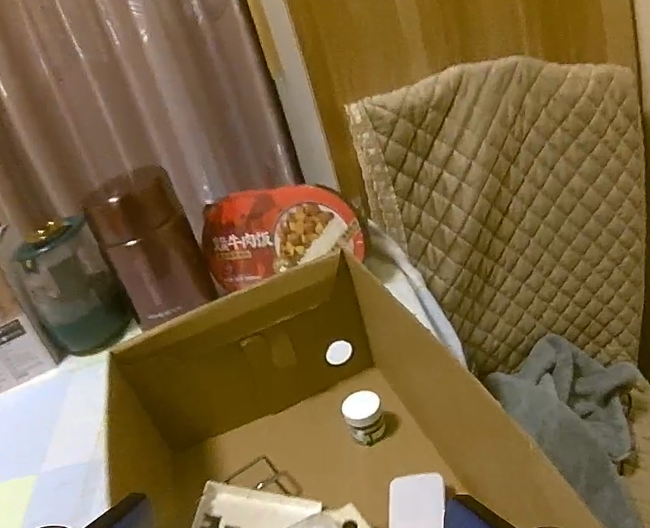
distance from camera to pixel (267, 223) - 25 in
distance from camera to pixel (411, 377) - 16 in
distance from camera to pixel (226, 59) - 57 in
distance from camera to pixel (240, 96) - 59 in
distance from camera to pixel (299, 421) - 19 in
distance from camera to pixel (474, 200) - 27 in
